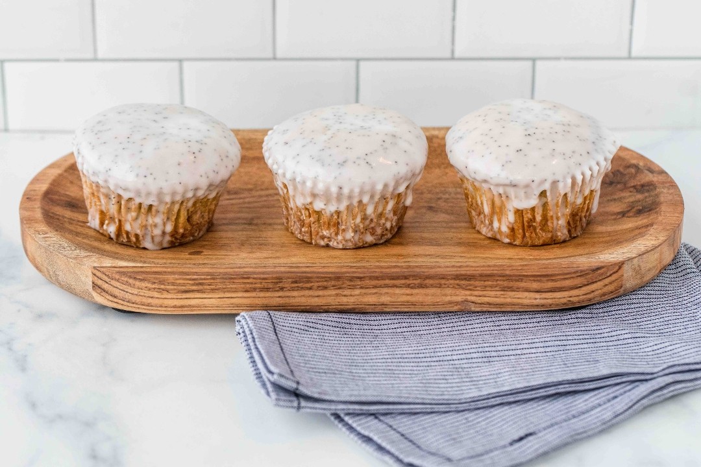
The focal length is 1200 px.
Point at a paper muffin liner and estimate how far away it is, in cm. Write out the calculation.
Location: (149, 217)
Endpoints: (87, 213), (211, 221)
Size in the image = sqrt((211 - 87)**2 + (221 - 213)**2) = 124 px
Real size ~ 6.8 cm
Depth = focal length * real size / size in the image = 1200 * 6.8 / 124 = 65.8 cm
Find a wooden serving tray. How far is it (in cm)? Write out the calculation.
Location: (358, 275)
Endpoints: (24, 250), (677, 246)
Size in the image = sqrt((677 - 24)**2 + (250 - 246)**2) = 653 px
Real size ~ 34.7 cm
Depth = focal length * real size / size in the image = 1200 * 34.7 / 653 = 63.8 cm
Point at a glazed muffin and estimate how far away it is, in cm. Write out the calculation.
Location: (530, 168)
Endpoints: (448, 157), (602, 178)
Size in the image = sqrt((602 - 448)**2 + (178 - 157)**2) = 155 px
Real size ~ 8.6 cm
Depth = focal length * real size / size in the image = 1200 * 8.6 / 155 = 66.6 cm
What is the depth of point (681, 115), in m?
0.887
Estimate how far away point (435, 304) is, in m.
0.618
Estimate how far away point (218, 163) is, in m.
0.656
